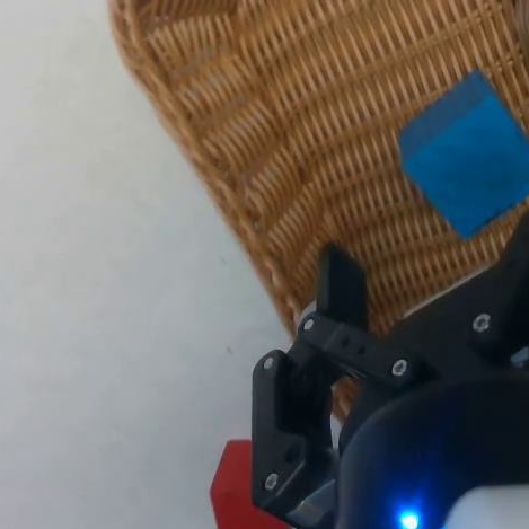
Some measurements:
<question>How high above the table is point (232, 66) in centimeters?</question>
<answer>2.1 centimetres.</answer>
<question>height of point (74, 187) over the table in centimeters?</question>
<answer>0.0 centimetres.</answer>
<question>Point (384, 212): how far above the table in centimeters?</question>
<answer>1.5 centimetres.</answer>
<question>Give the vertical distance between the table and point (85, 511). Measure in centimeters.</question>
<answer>0.0 centimetres.</answer>
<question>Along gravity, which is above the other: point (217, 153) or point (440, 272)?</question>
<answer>Point (217, 153).</answer>
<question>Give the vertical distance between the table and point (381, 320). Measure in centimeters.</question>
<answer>1.6 centimetres.</answer>
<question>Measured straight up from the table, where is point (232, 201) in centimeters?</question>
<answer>6.4 centimetres.</answer>
